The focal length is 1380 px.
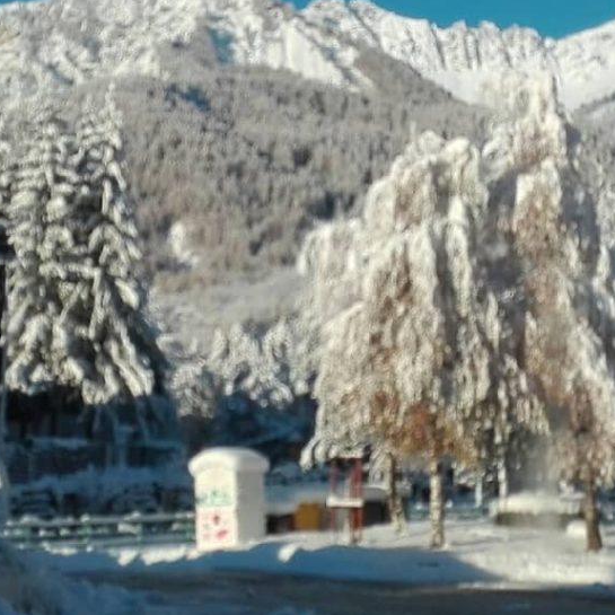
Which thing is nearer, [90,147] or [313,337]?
[313,337]

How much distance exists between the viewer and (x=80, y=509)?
55.0 metres

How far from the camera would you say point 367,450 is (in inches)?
2237

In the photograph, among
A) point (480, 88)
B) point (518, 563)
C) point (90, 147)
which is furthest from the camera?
point (90, 147)

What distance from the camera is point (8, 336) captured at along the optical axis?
5613 cm

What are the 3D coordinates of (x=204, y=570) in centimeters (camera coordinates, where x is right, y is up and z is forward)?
(-206, -526, 2822)

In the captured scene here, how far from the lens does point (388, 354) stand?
3061 centimetres

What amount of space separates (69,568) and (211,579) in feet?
12.4

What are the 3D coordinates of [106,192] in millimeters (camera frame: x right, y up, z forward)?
(-8249, 4730, 56737)

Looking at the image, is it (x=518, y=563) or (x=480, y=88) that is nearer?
(x=518, y=563)

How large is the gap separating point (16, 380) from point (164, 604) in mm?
36750

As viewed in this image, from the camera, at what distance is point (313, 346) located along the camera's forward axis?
35.0 meters

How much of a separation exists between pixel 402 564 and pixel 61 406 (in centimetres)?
3337

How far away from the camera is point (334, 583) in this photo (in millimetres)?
24992

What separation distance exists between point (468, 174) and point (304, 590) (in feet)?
39.1

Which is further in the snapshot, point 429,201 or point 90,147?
point 90,147

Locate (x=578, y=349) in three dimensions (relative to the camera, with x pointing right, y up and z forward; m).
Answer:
(5.68, -0.87, 29.02)

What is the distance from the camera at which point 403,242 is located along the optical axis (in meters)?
30.8

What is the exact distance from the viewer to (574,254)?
3007 cm

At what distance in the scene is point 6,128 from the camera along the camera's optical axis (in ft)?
238

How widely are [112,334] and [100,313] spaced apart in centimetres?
109

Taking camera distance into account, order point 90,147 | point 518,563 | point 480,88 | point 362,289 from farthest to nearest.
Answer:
point 90,147 → point 480,88 → point 362,289 → point 518,563

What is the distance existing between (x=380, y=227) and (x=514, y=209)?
310 cm
